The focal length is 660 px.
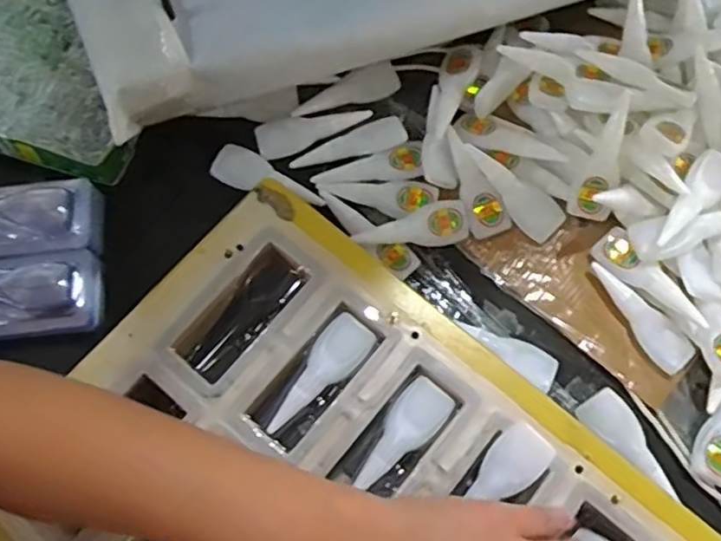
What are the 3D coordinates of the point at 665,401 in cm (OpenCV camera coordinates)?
(20.1, 8.7, 43.7)

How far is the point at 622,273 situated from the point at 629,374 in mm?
68

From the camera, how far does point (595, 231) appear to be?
1.517 feet

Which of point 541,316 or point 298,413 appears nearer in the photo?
point 298,413

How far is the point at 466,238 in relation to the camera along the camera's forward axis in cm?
46.7

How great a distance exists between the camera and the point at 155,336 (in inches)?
16.18

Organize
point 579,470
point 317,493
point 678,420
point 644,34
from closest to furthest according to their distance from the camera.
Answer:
point 317,493
point 579,470
point 678,420
point 644,34

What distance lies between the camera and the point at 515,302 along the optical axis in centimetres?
46.1

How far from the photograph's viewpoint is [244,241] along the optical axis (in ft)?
1.406

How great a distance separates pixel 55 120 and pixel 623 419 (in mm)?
453

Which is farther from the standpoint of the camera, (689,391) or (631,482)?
(689,391)

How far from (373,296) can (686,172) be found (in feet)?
0.758

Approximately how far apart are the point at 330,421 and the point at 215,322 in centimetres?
9.8

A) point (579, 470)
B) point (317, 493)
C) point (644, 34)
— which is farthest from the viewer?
point (644, 34)

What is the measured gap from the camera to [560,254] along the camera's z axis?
464mm

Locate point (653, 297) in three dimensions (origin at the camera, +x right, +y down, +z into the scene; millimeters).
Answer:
(197, 18, 443)

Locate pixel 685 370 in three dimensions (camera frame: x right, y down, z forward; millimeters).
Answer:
(217, 67, 442)

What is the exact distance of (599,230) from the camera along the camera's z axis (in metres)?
0.462

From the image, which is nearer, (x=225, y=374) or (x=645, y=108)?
(x=225, y=374)

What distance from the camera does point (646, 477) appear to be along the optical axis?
1.301 feet

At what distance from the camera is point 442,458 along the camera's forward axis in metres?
0.390

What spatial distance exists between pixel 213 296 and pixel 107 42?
7.03 inches
